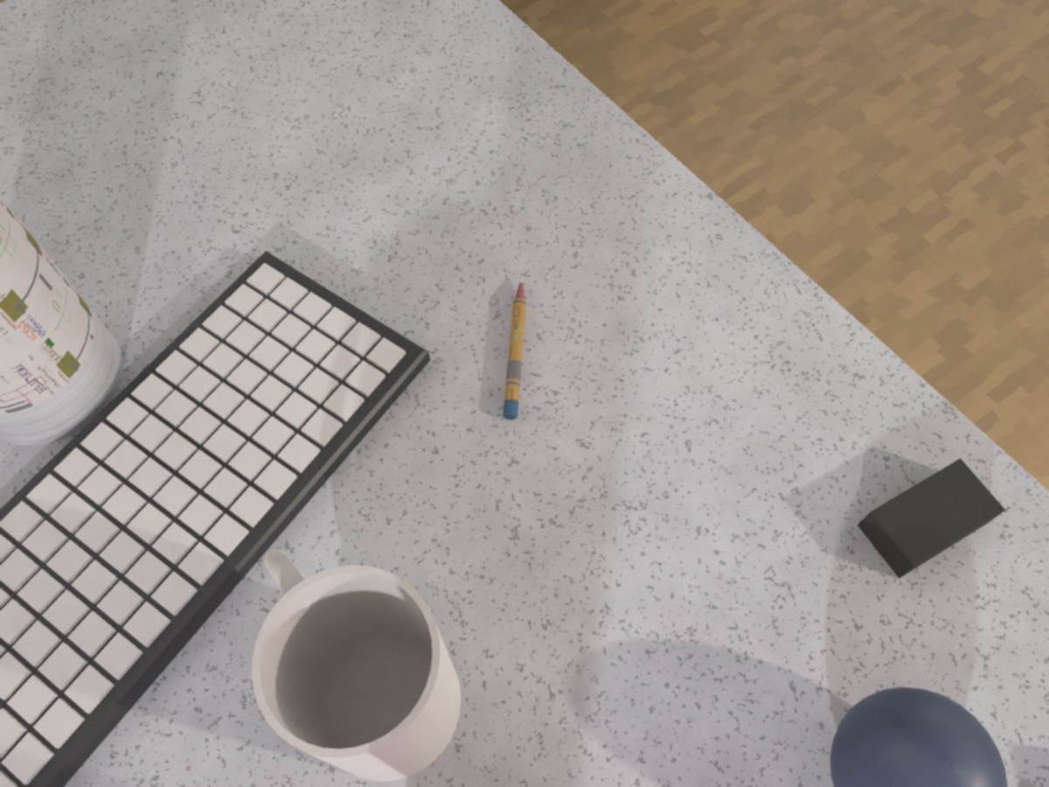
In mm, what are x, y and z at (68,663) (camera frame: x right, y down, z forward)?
(-224, 132, 430)

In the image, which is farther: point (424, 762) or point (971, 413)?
point (971, 413)

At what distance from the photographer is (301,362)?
0.509 metres

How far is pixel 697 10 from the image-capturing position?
1728mm

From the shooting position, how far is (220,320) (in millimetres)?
523

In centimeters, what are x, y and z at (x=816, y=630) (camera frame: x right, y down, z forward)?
(15.0, 12.2, 45.2)

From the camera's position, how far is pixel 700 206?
1.910ft

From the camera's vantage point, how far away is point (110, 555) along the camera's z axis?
0.456 m

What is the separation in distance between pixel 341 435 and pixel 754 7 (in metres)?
1.570

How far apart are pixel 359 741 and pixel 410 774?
30mm

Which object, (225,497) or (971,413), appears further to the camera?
(971,413)

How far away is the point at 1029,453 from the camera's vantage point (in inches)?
50.38

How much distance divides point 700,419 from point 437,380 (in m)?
0.156

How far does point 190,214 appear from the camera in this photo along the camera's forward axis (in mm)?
582

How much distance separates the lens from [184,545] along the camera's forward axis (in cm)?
45.8

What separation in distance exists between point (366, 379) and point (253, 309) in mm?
88

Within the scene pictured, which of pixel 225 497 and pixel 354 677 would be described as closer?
pixel 354 677
